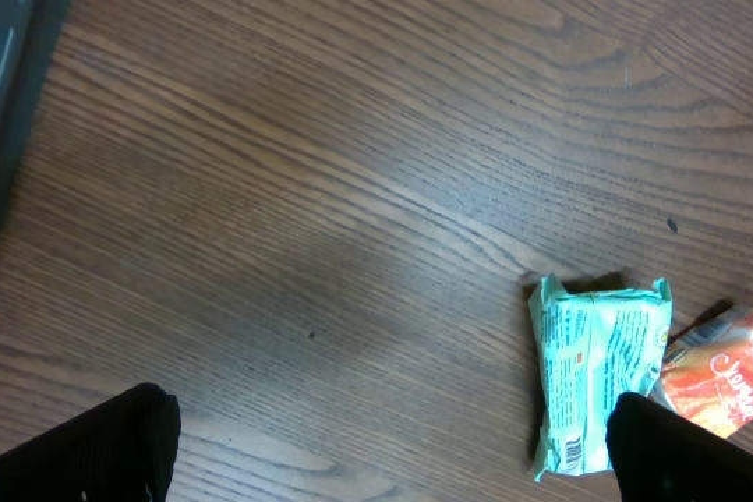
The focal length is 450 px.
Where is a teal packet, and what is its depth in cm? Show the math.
Location: (603, 329)
Edges: (543, 377), (658, 373)
Size in pixels = sqrt((658 - 543)^2 + (377 - 373)^2) = 115 px
Actual size: about 6.5 cm
Distance = focal length * actual size / size in pixels = 450 * 6.5 / 115 = 25.4 cm
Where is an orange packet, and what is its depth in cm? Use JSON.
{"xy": [732, 370], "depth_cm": 24.9}
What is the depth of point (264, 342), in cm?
25.3
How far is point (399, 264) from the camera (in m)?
0.255
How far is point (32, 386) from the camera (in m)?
0.245
